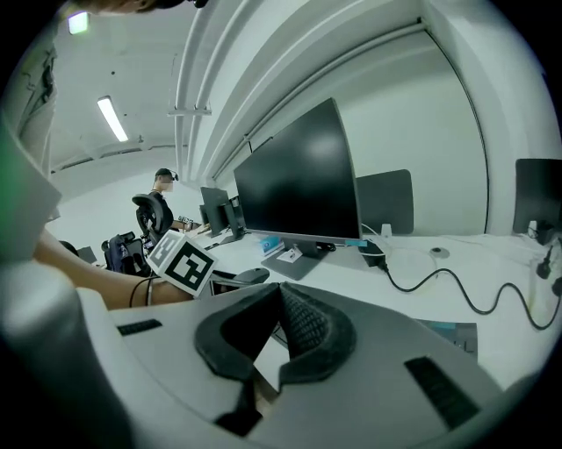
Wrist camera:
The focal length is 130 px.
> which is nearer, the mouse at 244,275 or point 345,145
point 345,145
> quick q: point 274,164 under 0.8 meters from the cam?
yes
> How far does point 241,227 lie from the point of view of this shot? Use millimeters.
1173 millimeters
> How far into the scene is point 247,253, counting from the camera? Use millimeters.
693 millimeters
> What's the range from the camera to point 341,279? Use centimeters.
32.6 centimeters
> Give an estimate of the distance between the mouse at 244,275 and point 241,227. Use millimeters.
934 millimeters
